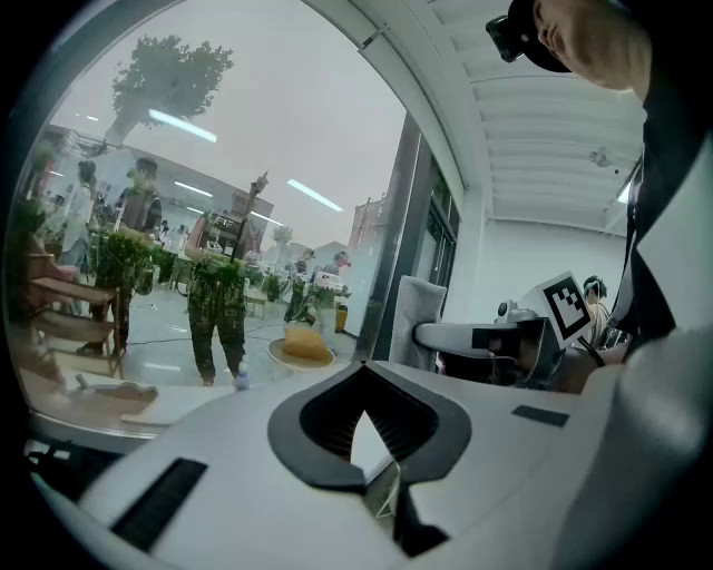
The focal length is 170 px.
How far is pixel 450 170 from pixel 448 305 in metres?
1.292

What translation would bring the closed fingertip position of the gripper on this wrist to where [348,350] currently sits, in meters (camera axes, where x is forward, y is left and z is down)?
(0.880, 0.072, 0.364)

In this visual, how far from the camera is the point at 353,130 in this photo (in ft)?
2.723

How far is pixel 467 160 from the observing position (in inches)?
50.93

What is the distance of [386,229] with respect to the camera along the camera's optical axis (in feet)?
3.537

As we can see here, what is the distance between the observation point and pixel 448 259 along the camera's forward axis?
1.642 m

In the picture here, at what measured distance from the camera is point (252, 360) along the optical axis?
0.610 m

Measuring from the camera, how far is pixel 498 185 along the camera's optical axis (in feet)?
5.319

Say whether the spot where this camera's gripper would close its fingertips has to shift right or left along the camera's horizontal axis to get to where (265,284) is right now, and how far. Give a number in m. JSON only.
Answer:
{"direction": "left", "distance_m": 0.417}

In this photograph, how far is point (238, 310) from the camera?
593 mm

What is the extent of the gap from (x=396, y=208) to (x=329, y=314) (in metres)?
0.812

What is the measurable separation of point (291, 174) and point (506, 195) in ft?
8.660

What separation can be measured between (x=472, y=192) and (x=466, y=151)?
52.1 centimetres

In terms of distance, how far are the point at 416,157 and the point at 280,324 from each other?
141.8cm

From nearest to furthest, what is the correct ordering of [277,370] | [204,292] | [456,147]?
[204,292] < [277,370] < [456,147]

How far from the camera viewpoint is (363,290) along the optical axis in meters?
1.049

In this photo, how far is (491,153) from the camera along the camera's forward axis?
1.244 metres

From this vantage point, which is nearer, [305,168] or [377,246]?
[305,168]

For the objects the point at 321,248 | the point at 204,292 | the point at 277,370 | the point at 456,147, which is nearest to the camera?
the point at 204,292

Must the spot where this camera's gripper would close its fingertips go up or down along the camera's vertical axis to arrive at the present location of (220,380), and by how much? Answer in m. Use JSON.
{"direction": "down", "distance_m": 0.355}

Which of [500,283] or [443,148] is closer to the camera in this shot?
[443,148]

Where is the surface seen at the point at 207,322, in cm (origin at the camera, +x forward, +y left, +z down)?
(49.7, 56.2, 15.0)

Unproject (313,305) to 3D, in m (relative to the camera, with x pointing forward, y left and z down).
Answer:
(0.845, 0.231, 0.120)

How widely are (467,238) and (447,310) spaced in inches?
31.43

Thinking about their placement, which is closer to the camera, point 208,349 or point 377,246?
point 208,349

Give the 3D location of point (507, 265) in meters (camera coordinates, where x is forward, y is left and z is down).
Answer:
(2.048, -2.243, -0.254)

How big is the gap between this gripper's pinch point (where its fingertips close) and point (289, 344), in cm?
75.7
